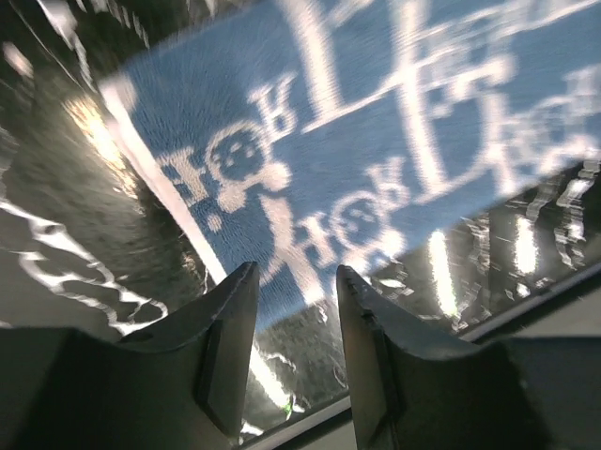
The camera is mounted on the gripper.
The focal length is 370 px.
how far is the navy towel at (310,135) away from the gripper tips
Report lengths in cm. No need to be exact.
6cm.
